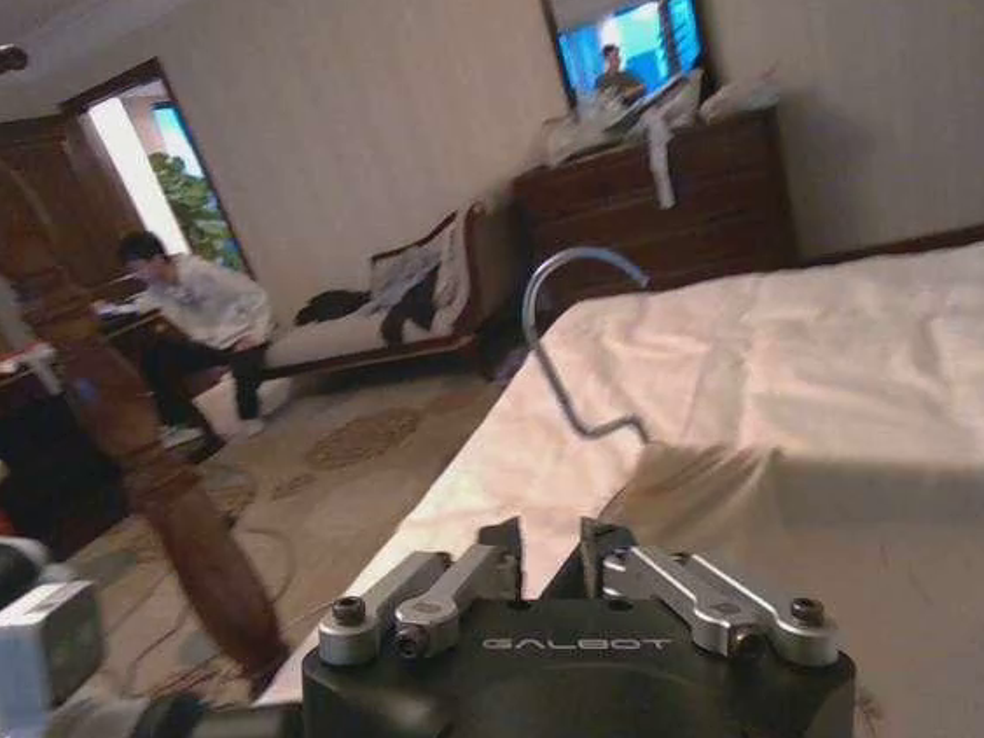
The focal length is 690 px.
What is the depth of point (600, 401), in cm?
123.2
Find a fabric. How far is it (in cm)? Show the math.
Pixel: (215, 303)
Edge pixels: (174, 285), (270, 333)
Apparent span = √((270 − 174)² + (333 − 285)²) = 107 px
Real span ≈ 56.0 cm
Distance from the camera = focal length × real span ÷ apparent span = 690 × 56.0 ÷ 107 = 361.1 cm
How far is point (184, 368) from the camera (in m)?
3.783
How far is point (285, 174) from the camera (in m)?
4.167
